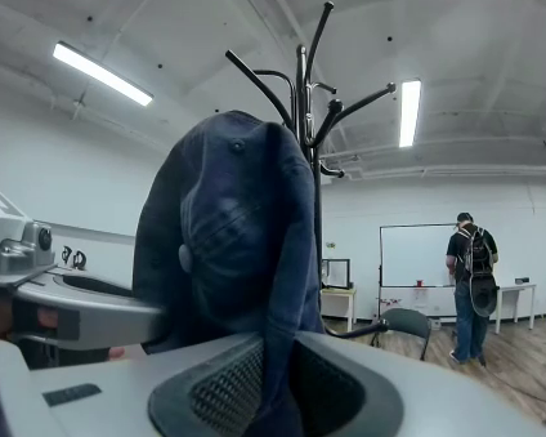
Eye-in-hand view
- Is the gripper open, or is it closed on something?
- The gripper is closed on a piece of dark blue fabric.
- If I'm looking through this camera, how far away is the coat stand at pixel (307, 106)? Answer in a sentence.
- Relative to the camera, the coat stand at pixel (307, 106) sits at a depth of 38 cm.
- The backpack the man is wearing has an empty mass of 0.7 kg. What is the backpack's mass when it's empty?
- 0.7 kg
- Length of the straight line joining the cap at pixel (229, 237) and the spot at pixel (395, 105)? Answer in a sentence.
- Measured in 3D, the distance from the cap at pixel (229, 237) to the spot at pixel (395, 105) is 368 cm.
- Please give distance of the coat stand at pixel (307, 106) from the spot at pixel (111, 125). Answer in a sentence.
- From the coat stand at pixel (307, 106) to the spot at pixel (111, 125) it is 374 cm.
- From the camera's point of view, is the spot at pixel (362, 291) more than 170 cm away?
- yes
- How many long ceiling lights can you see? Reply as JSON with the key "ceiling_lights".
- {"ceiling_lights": 2}
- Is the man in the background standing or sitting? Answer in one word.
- Standing
